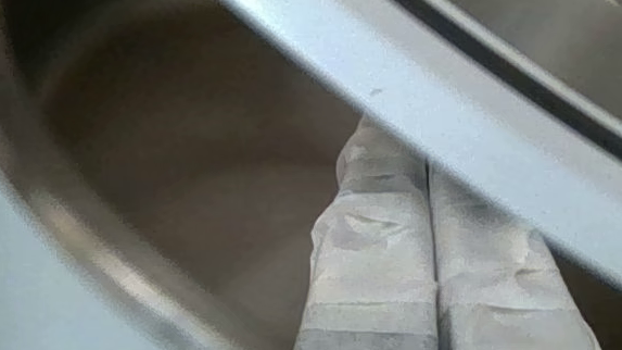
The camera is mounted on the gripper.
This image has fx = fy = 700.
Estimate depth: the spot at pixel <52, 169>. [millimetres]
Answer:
Its depth is about 151 mm.
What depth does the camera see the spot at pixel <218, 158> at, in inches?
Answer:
Depth: 13.0 in.
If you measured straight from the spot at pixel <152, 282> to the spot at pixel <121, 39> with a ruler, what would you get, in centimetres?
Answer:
Around 21.1 cm, point to point.
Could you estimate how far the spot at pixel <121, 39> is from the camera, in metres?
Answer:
Around 0.321 m.
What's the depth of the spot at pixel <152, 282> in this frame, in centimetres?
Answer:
It's 13.5 cm away.
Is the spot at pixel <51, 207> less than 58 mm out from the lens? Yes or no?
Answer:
No
